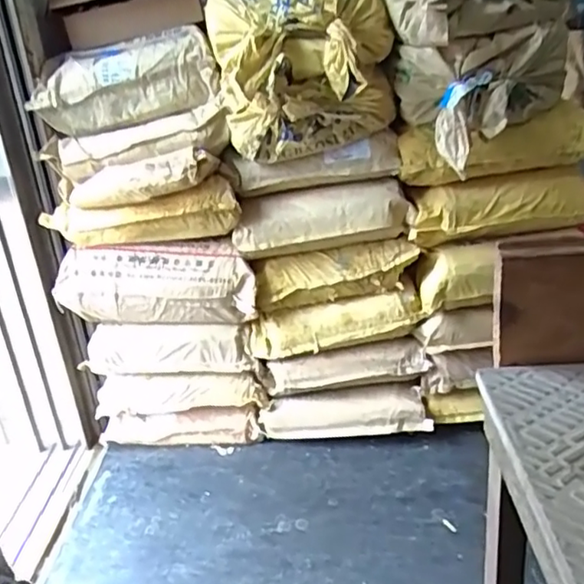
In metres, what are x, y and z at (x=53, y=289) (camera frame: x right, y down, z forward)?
(-0.552, -0.006, 1.407)

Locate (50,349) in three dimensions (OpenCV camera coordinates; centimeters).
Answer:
(-58.8, 13.9, 148.9)

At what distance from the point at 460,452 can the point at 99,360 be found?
904mm

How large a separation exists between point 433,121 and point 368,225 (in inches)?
10.32

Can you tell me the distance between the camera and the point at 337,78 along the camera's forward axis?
1210 millimetres

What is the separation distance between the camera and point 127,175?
4.194ft

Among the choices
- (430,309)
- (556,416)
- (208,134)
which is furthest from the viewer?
(430,309)

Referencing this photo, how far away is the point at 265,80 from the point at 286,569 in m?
0.963

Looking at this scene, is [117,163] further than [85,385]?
No

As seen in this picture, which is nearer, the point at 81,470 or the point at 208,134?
the point at 208,134

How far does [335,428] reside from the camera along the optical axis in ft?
5.022

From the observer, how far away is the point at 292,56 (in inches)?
49.73

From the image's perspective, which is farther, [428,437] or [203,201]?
[428,437]

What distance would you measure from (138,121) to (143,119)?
1.3 centimetres

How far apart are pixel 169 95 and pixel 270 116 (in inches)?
9.02

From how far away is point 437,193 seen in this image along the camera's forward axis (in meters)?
1.389

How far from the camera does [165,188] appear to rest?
1294 millimetres

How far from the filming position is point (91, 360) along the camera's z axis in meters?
1.480

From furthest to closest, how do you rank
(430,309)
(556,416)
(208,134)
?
(430,309) > (208,134) > (556,416)

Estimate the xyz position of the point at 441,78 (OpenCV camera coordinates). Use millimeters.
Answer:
(306, -436, 1255)

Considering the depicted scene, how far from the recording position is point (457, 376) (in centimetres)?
148.9

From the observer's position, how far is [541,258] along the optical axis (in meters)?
0.443

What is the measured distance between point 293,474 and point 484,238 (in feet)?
2.316
